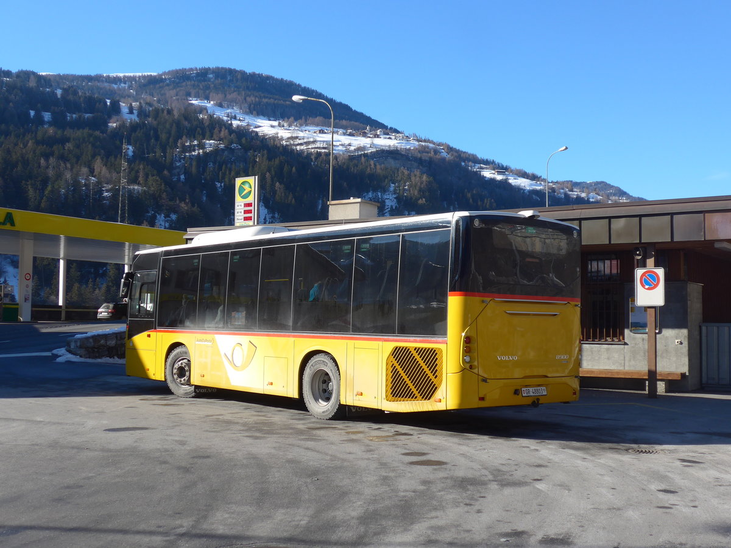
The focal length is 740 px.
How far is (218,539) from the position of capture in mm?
5379

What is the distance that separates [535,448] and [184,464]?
14.5 feet

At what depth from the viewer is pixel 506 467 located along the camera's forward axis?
8.18 meters

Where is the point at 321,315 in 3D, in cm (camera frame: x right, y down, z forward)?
(-70, 67, 1200)

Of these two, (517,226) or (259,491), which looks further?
(517,226)

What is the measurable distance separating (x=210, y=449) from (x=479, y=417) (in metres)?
5.37

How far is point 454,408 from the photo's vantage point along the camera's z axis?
9852 millimetres

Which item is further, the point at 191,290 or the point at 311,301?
the point at 191,290

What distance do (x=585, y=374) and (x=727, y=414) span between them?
188 inches

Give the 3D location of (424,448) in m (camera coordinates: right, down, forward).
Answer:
(0.76, 2.22, 9.45)

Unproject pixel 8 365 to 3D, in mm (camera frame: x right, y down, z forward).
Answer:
(-10256, 2614, 21297)

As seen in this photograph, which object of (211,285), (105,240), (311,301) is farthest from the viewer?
(105,240)

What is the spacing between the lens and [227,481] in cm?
726

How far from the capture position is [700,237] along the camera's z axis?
1484 centimetres

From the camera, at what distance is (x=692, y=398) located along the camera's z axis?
16266mm

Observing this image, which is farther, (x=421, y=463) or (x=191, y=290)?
(x=191, y=290)

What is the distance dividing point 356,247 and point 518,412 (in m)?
4.67

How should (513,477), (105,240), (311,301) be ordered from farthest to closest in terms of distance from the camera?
(105,240) > (311,301) > (513,477)

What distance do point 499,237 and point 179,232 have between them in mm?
37739

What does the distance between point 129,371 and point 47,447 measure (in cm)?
802

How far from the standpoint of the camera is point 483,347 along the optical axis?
10125 millimetres

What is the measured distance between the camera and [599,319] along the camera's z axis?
1828 cm

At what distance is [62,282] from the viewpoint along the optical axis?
50094 millimetres
